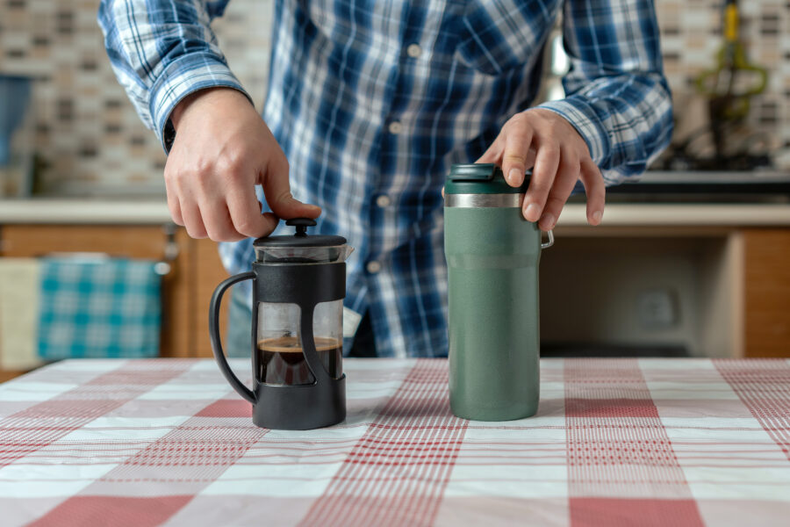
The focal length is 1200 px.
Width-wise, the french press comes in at one hundred thirteen millimetres.
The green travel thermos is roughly seventy-five millimetres across.
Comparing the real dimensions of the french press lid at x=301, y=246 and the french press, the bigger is the french press.
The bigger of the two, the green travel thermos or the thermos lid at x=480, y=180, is the green travel thermos.
